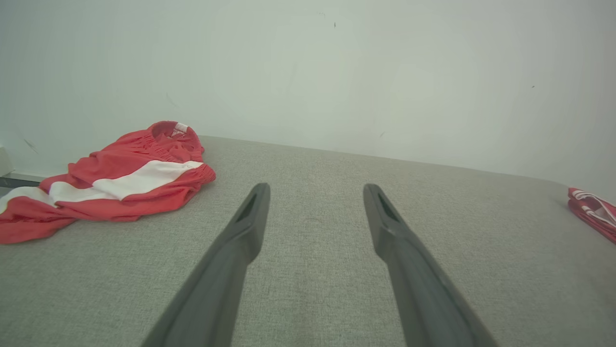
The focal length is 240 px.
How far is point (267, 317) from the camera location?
0.186m

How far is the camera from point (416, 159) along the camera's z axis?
70.1 centimetres

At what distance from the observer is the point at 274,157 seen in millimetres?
413

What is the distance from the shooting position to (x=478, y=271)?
24.6cm

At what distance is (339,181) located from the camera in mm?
358

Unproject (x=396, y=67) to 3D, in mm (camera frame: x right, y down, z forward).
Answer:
(223, -294, 581)

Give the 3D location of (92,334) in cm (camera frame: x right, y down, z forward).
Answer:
(-15.9, 11.1, 16.0)

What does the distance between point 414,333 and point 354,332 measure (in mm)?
146

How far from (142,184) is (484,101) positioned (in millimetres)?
802

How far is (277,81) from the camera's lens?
0.591 meters

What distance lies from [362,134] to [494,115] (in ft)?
1.240

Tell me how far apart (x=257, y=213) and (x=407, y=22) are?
2.120 ft

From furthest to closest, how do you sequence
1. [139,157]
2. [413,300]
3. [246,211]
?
[139,157] → [246,211] → [413,300]

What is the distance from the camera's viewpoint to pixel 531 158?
707mm

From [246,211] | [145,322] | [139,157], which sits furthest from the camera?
[139,157]

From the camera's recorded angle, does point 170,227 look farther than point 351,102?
No

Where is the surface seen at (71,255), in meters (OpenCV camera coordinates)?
(-0.223, 0.067, 0.206)

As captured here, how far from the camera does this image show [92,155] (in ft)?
0.969

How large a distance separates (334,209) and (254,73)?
453mm

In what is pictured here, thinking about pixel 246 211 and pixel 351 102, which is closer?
pixel 246 211

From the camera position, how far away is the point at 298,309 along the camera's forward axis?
193mm

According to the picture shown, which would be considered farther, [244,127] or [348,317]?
[244,127]

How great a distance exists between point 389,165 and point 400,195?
0.118 m
